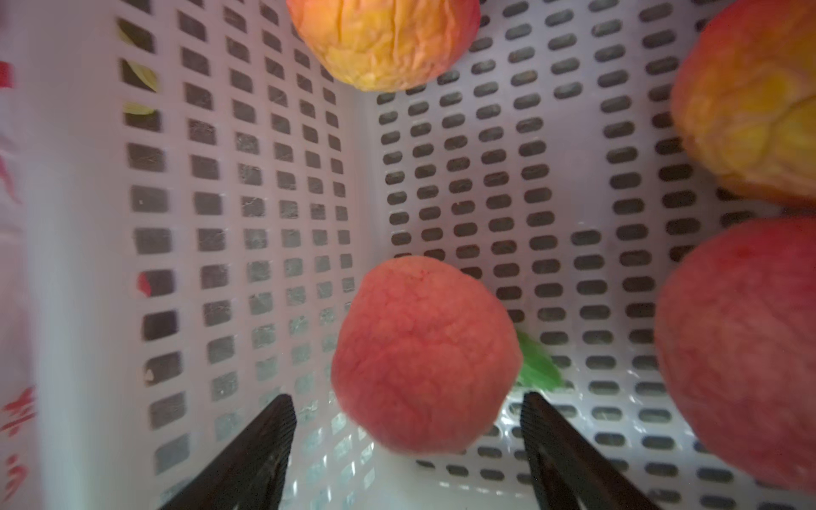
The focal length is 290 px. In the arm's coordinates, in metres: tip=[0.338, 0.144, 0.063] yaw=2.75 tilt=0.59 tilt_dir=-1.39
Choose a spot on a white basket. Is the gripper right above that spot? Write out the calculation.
White basket: pixel (570, 224)
Spot straight below the gripper: (404, 412)
Offset right in the image ≈ 0.057 m
Offset up in the image ≈ 0.061 m
Image right, in the arm's axes = (cos(yaw), sin(yaw)) = (cos(2.75), sin(2.75)) = (-0.924, 0.382)
Image up, in the arm's axes = (-sin(yaw), cos(yaw)) = (-0.382, -0.924)
Move = offset right × image right + offset up × image up = 0.057 × (-0.924, 0.382) + 0.061 × (-0.382, -0.924) = (-0.076, -0.035) m
Goal = tip + move = (0.338, 0.144) + (-0.076, -0.035) = (0.262, 0.109) m
Length of the move = √((-0.076)² + (-0.035)²) = 0.084 m
Lined up (within 0.02 m)? 0.084 ≥ 0.02, so no
